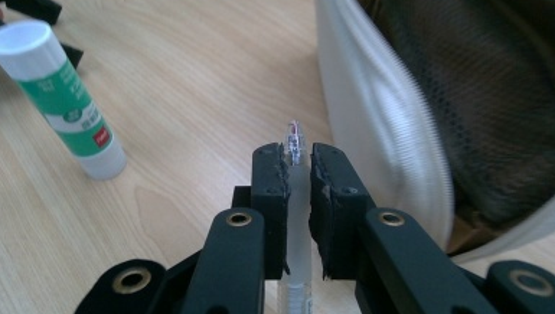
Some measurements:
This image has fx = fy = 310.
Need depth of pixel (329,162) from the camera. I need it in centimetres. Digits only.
9.0
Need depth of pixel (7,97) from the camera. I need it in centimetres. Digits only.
24.6
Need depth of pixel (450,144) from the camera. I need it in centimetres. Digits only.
15.3
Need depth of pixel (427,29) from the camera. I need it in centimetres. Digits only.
18.5
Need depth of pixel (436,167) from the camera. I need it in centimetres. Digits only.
9.9
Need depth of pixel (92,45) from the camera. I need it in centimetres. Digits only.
29.2
